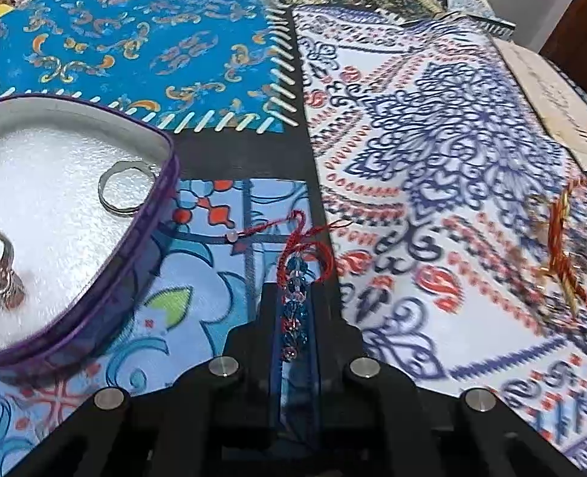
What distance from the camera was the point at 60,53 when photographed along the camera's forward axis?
153mm

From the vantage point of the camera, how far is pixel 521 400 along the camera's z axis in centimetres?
8.4

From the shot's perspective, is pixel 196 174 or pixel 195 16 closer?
pixel 196 174

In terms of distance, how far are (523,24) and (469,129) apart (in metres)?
2.165

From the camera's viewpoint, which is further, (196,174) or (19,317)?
(196,174)

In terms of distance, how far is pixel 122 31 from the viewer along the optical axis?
0.602 ft

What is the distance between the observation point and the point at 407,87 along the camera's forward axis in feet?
0.655

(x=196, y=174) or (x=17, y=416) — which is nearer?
(x=17, y=416)

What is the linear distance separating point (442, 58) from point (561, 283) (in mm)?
162

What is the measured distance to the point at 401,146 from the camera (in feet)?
0.550

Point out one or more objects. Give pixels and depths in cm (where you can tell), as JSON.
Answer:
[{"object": "plain silver ring", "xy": [124, 188]}, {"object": "purple heart-shaped tin", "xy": [151, 236], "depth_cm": 11.4}]

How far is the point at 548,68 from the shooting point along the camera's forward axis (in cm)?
32.2

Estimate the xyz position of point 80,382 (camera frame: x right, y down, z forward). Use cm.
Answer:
(-6.8, 4.8, 10.0)

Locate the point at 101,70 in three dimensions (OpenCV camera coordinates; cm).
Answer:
(-10.2, -8.6, 16.3)

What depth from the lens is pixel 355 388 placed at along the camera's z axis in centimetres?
7.6

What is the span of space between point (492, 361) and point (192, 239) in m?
0.113

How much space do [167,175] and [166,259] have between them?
3.5 centimetres

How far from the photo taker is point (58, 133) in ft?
0.384
